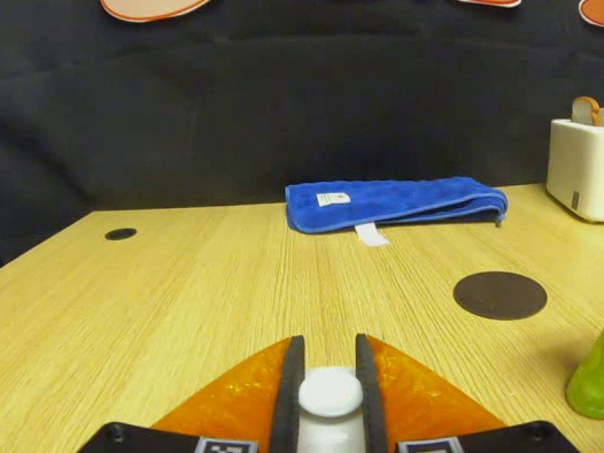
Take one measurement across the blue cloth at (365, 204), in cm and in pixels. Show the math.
Physical span ≈ 33.4 cm
Endpoints: (286, 209), (505, 196)
Apparent span = √((505 − 286)² + (209 − 196)²) = 219 px
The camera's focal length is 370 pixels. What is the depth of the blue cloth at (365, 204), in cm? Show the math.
Distance = focal length × physical span / apparent span = 370 × 33.4 / 219 = 56.4 cm
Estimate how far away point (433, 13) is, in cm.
53.0
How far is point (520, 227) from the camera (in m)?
0.474
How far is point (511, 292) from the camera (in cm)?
31.4
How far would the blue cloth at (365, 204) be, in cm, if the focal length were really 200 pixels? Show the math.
Distance = focal length × physical span / apparent span = 200 × 33.4 / 219 = 30.5 cm
